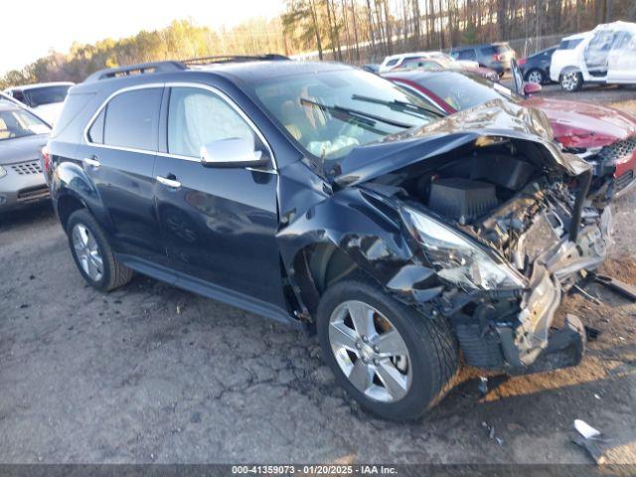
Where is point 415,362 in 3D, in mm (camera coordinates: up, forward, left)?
(-607, 2570, -480)

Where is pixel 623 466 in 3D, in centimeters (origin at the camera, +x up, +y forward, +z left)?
(-105, 241, -141)

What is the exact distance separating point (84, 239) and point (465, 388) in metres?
3.76

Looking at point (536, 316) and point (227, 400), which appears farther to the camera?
point (227, 400)

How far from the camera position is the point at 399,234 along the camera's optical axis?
2531 mm

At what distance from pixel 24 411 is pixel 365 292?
2.42 metres

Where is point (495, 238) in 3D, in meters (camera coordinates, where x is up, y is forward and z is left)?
(0.00, 2.68, -0.91)

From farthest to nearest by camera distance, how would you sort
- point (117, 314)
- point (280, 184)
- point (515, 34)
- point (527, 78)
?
point (515, 34), point (527, 78), point (117, 314), point (280, 184)

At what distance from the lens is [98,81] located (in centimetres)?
469

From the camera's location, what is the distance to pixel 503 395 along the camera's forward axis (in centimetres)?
295

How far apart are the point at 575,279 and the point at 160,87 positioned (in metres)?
3.13

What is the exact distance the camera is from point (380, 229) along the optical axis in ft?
8.43

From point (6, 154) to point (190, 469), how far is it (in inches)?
274

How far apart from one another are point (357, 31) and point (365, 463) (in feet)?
165

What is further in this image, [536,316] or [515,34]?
[515,34]

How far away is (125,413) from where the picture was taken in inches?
128

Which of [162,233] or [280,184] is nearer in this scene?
[280,184]

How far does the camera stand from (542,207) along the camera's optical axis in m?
3.11

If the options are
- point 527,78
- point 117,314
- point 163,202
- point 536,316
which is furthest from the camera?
point 527,78

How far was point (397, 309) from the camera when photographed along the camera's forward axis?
2.57 meters

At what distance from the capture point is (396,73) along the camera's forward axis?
7.03 meters

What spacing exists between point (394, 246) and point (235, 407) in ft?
4.82

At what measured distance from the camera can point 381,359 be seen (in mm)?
2793
